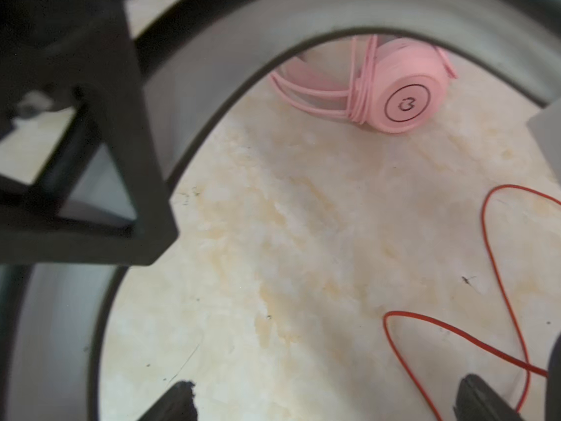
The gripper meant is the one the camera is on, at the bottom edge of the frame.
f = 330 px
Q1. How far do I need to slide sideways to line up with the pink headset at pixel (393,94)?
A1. Right by 0.078 m.

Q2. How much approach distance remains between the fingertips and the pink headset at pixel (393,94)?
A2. 0.307 m.

